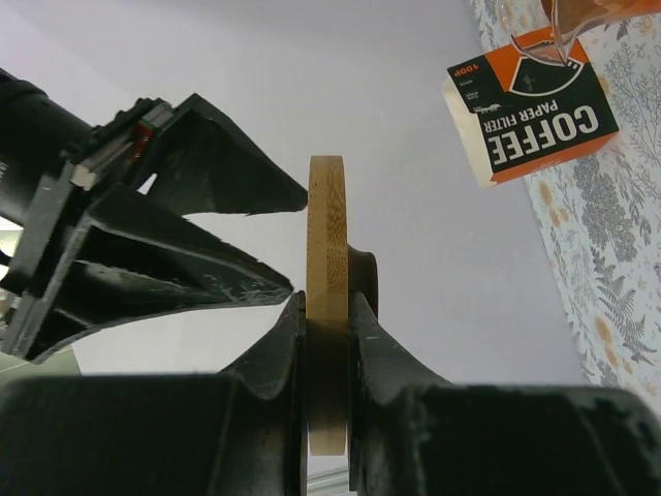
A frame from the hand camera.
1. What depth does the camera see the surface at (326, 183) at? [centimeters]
13.0
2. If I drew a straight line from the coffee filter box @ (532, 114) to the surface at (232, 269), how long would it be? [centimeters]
37.0
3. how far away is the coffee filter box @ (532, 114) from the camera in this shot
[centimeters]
40.3
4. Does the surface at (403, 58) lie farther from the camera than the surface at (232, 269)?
yes
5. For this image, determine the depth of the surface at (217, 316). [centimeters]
67.6
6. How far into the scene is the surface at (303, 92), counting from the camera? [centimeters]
71.9
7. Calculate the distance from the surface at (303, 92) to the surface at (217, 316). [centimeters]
41.8
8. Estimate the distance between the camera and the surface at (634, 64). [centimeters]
34.6
